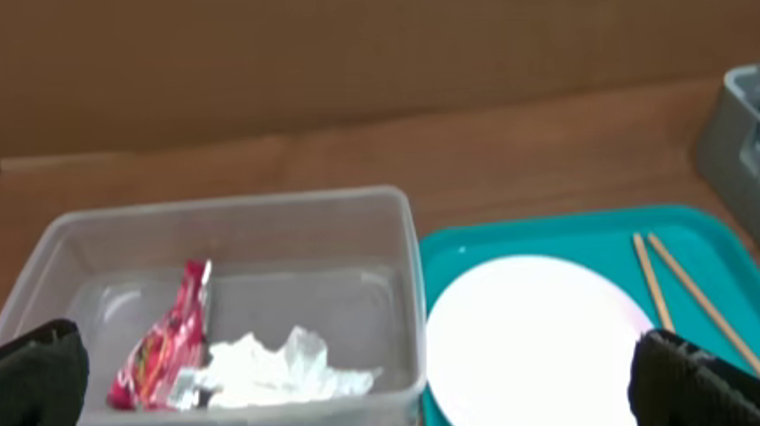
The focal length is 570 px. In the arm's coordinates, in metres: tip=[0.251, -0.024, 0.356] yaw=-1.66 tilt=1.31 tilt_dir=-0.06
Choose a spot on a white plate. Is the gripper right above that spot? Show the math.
White plate: at (537, 325)
Spot straight below the gripper: below the image
Error right in the image ≈ 0.122 m
Error up in the image ≈ 0.220 m
Image right, in the arm's axes = (cos(yaw), sin(yaw)) = (cos(-1.66), sin(-1.66)) = (-0.089, -0.996)
Image up, in the arm's axes = (-sin(yaw), cos(yaw)) = (0.996, -0.089)
Move = error right × image right + error up × image up = 0.122 × (-0.089, -0.996) + 0.220 × (0.996, -0.089) = (0.208, -0.141) m
Target = tip + move = (0.251, -0.024) + (0.208, -0.141) = (0.459, -0.165) m
Length of the move = √(0.208² + (-0.141)²) = 0.251 m
Lined up (within 0.02 m)? 0.251 ≥ 0.02, so no
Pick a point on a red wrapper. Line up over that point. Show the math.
Red wrapper: at (171, 347)
Spot straight below the gripper: below the image
Error right in the image ≈ -0.186 m
Error up in the image ≈ 0.198 m
Image right, in the arm's axes = (cos(yaw), sin(yaw)) = (cos(-1.66), sin(-1.66)) = (-0.089, -0.996)
Image up, in the arm's axes = (-sin(yaw), cos(yaw)) = (0.996, -0.089)
Move = error right × image right + error up × image up = -0.186 × (-0.089, -0.996) + 0.198 × (0.996, -0.089) = (0.214, 0.168) m
Target = tip + move = (0.251, -0.024) + (0.214, 0.168) = (0.465, 0.144) m
Length of the move = √(0.214² + 0.168²) = 0.272 m
Already lined up (within 0.02 m)? 0.272 ≥ 0.02, so no
